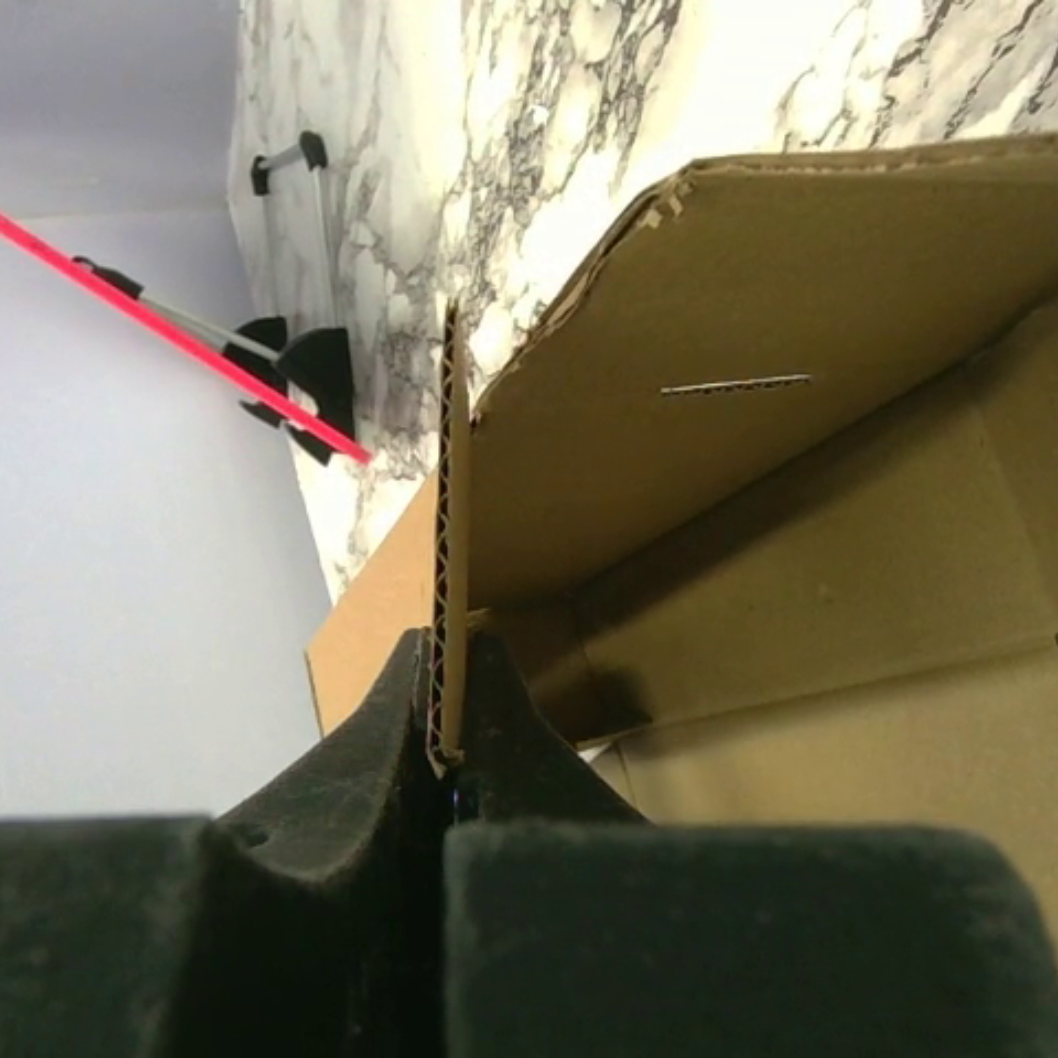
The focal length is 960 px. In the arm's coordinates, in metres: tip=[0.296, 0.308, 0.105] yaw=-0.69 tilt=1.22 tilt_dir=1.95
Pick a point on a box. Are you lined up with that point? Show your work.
Box: pixel (827, 486)
Going straight down, the gripper lands at: (917, 556)
Offset right in the picture ≈ -0.024 m
Offset up in the picture ≈ 0.006 m
Picture right, in the arm's axes = (cos(yaw), sin(yaw)) = (cos(-0.69), sin(-0.69)) = (0.771, -0.637)
Picture up, in the arm's axes = (-sin(yaw), cos(yaw)) = (0.637, 0.771)
Move = offset right × picture right + offset up × picture up = -0.024 × (0.771, -0.637) + 0.006 × (0.637, 0.771) = (-0.015, 0.020) m
Target = tip + move = (0.296, 0.308) + (-0.015, 0.020) = (0.281, 0.328) m
Distance to move = √((-0.015)² + 0.020²) = 0.025 m
Lined up (within 0.02 m)? 0.025 ≥ 0.02, so no
